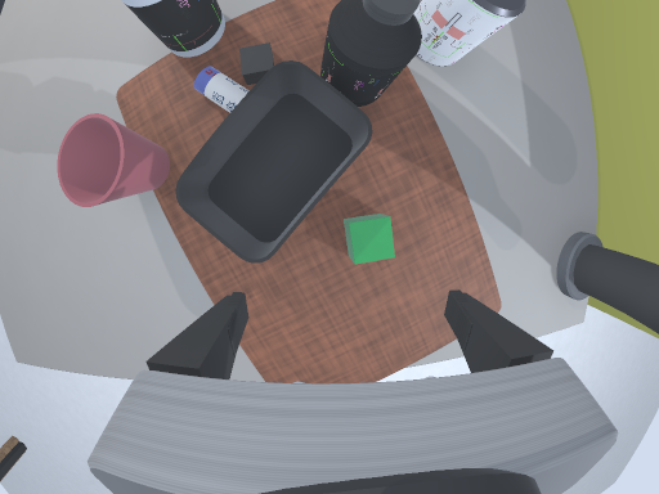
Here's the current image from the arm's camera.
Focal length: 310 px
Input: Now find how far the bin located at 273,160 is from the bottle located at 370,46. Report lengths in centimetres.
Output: That's roughly 13.9 centimetres.
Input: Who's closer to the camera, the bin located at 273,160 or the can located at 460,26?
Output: That's the can.
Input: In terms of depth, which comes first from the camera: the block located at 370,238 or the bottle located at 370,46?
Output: The bottle sits closer.
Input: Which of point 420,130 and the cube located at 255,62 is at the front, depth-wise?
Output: The cube located at 255,62 is closer to the camera.
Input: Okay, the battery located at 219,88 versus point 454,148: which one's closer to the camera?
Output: It looks like the battery located at 219,88 is nearer.
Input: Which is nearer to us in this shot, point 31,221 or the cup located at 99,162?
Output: Going with the cup located at 99,162.
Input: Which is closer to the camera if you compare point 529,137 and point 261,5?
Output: Point 261,5, by the look of it.
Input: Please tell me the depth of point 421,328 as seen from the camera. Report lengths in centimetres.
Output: Somewhere near 31.3 centimetres.
